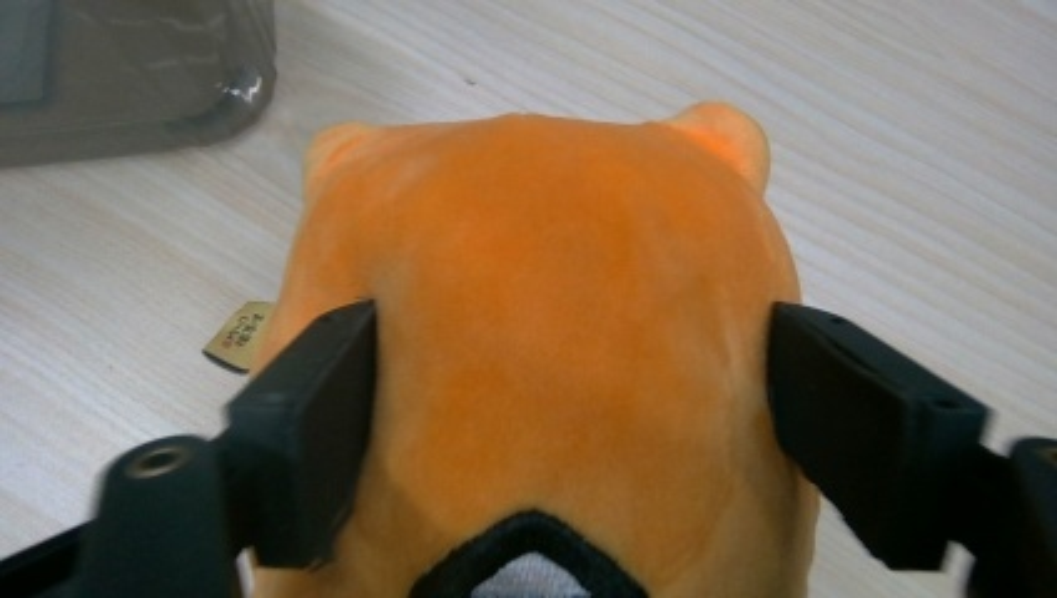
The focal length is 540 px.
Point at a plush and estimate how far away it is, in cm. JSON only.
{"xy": [559, 245], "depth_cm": 9.2}
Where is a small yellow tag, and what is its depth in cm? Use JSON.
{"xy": [233, 345], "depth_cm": 16.8}
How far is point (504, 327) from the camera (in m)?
0.086
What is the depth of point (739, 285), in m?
0.099
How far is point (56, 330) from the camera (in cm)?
16.9
